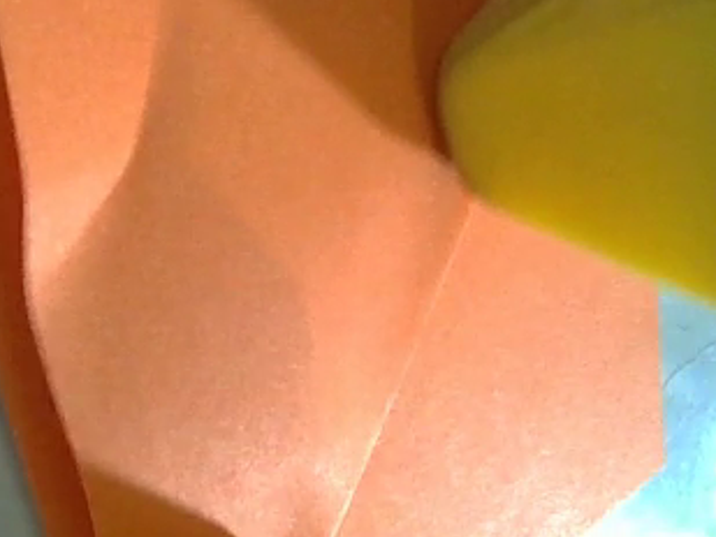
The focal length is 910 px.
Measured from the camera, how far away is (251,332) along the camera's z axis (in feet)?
0.280

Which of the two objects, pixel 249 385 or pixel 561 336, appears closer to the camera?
pixel 249 385

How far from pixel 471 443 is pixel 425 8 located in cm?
5.2

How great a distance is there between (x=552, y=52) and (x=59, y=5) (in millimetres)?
42

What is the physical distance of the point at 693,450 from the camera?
15.4 centimetres

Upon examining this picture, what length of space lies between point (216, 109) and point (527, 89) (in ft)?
0.093

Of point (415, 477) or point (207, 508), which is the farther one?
point (415, 477)

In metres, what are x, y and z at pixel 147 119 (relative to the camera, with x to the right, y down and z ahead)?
(-0.018, -0.012, 0.075)

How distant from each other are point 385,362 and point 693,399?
0.239 ft

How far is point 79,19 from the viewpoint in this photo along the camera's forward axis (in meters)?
0.069

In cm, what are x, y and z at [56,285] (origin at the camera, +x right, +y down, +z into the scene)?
(-2.4, 0.1, 7.1)

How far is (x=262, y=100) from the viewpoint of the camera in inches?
3.23

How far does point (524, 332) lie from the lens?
0.116 meters

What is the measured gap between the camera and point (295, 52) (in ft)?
0.275

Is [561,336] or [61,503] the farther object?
[561,336]

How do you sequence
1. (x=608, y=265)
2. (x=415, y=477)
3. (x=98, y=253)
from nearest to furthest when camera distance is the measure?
(x=98, y=253) < (x=415, y=477) < (x=608, y=265)

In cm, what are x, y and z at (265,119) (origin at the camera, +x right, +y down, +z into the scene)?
(-0.9, -1.4, 8.3)

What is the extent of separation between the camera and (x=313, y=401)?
0.092m

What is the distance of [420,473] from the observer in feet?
0.350

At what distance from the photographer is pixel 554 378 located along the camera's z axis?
12.3cm

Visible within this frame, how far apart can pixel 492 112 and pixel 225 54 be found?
0.027 meters

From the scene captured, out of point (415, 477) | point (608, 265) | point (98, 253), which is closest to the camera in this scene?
point (98, 253)
